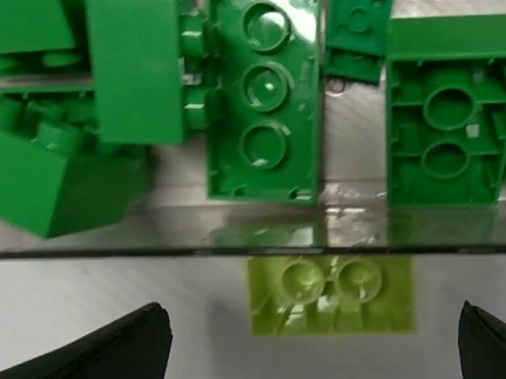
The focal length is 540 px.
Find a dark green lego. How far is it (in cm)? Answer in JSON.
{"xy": [455, 69], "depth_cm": 13.0}
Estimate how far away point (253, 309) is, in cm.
15.3
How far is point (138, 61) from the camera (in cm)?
11.6
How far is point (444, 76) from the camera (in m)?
0.129
